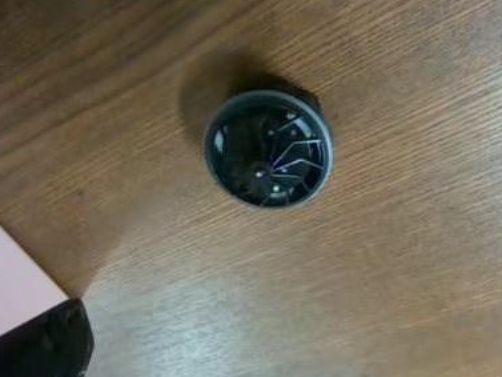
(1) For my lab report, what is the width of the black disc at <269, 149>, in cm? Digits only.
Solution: 5.1
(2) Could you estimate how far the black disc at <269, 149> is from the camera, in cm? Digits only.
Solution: 16.9
